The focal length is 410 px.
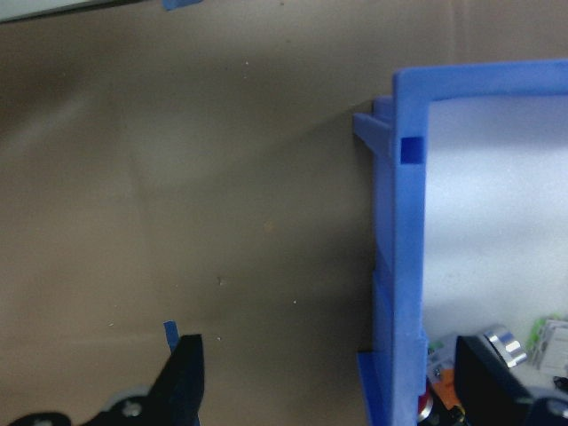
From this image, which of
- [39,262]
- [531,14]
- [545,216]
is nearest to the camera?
[531,14]

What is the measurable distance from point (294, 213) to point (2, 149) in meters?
0.21

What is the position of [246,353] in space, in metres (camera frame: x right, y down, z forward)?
(-0.032, 0.110, 0.322)

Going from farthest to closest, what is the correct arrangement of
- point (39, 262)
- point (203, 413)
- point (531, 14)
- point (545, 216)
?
point (203, 413), point (39, 262), point (545, 216), point (531, 14)

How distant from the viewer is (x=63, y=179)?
0.29 metres

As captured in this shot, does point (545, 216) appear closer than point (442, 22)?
No

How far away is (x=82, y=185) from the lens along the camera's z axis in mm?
294

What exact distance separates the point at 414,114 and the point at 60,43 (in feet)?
0.77

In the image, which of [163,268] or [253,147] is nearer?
[253,147]

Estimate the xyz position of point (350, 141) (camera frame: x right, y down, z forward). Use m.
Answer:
(0.042, -0.048, 0.274)

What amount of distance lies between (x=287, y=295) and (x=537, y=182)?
18.9cm

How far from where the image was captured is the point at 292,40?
26.1cm

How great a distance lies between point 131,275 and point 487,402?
0.858 feet

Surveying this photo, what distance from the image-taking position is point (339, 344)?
31.4 centimetres

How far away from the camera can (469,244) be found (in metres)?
0.29

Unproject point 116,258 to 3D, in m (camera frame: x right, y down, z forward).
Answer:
(-0.128, 0.034, 0.307)

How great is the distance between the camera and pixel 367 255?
29.4cm

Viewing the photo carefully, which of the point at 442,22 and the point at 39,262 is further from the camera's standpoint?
the point at 39,262

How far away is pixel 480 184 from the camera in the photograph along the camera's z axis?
10.85 inches

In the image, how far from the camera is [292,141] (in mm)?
277

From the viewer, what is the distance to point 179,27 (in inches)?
10.35

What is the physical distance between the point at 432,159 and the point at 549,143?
75mm

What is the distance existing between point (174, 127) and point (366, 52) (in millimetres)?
135
